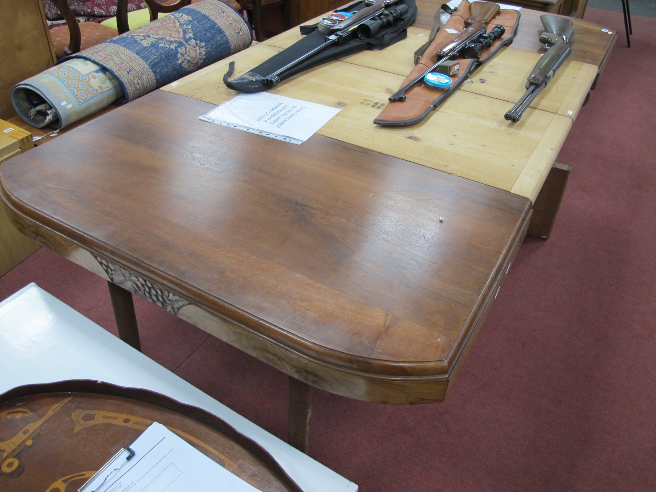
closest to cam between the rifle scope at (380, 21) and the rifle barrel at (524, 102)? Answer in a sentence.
Of the rifle scope at (380, 21) and the rifle barrel at (524, 102), the lower depth value goes to the rifle barrel.
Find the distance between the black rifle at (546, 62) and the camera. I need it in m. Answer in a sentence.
The distance from the camera to the black rifle at (546, 62) is 2.07 meters.
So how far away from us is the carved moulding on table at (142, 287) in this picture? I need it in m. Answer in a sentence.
From where the picture was taken, the carved moulding on table at (142, 287) is about 1.43 meters away.
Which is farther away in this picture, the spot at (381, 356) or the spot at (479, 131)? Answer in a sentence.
Out of the spot at (381, 356) and the spot at (479, 131), the one further from the camera is the spot at (479, 131).
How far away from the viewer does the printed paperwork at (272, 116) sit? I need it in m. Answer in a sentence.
From the lens, the printed paperwork at (272, 116) is about 1.85 meters away.
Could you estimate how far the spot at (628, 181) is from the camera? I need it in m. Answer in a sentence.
From the viewpoint of this photo, the spot at (628, 181) is 2.96 meters away.
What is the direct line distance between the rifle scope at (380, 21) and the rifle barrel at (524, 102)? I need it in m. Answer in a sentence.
As the crow flies, the rifle scope at (380, 21) to the rifle barrel at (524, 102) is 0.65 meters.
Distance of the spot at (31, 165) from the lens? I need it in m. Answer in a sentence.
The spot at (31, 165) appears at a camera distance of 1.63 meters.
